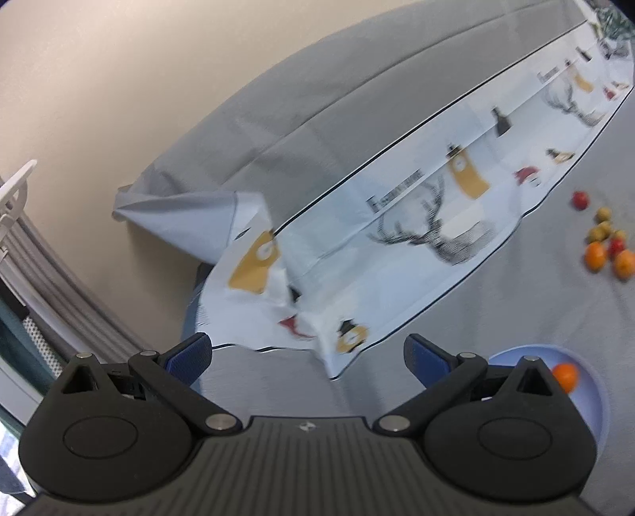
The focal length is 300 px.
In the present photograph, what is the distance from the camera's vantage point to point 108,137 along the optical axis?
53.3 cm

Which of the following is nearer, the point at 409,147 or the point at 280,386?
the point at 280,386

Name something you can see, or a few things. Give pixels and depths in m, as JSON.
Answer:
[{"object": "folded patterned cloth", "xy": [397, 246], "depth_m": 0.544}]

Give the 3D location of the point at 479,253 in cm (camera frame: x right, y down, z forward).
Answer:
(28.3, -2.0, 43.5)

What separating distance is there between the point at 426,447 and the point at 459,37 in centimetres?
72.9

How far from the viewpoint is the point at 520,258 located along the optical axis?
37.2cm

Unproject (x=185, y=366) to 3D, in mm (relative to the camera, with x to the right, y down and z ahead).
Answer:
(-51, 42, 108)

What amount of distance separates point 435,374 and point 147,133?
0.704 metres

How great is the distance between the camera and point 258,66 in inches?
20.94

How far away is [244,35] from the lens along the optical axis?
1.633 feet

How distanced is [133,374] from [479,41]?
0.792 m

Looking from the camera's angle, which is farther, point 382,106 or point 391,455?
point 382,106

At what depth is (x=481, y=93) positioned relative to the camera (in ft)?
1.570

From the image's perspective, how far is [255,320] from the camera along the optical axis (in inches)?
15.60

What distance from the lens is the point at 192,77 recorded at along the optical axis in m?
0.518

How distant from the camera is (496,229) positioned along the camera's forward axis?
444 millimetres

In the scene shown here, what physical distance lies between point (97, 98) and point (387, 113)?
0.662 metres
